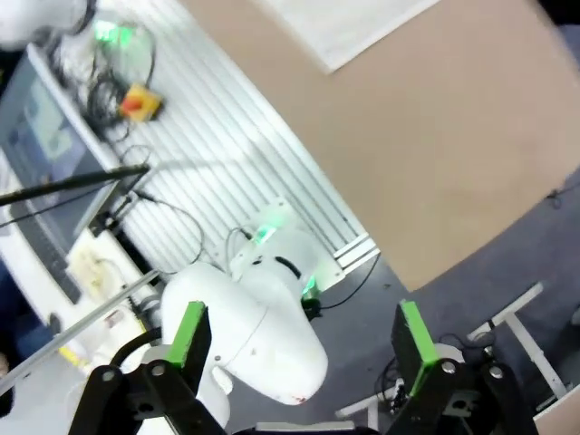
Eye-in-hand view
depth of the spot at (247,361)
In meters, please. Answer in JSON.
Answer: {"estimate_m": 0.40}
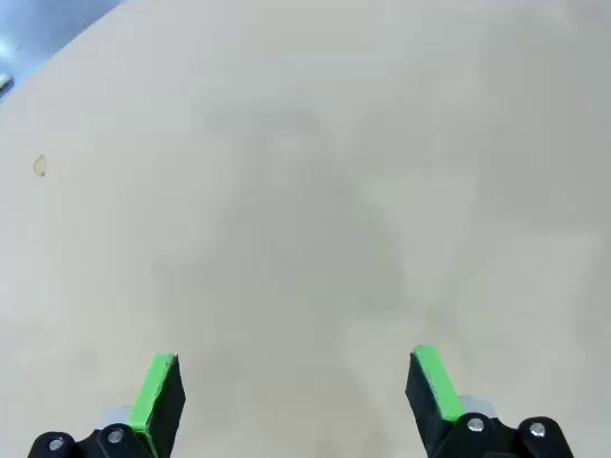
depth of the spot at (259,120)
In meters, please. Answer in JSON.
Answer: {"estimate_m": 0.27}
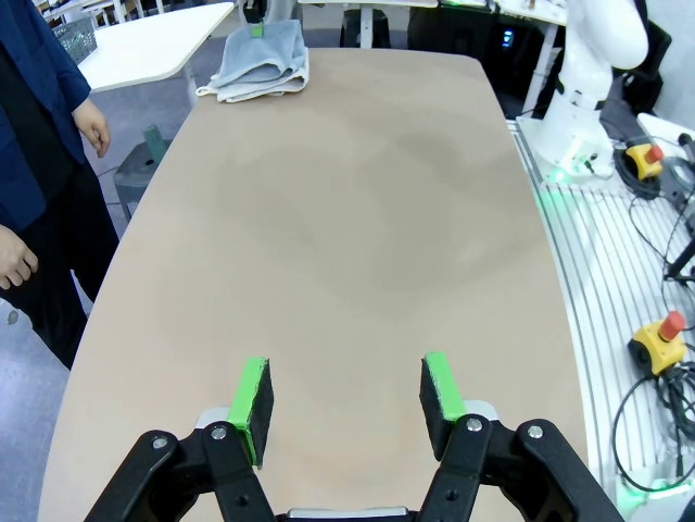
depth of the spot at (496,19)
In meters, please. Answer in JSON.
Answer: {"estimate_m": 1.52}
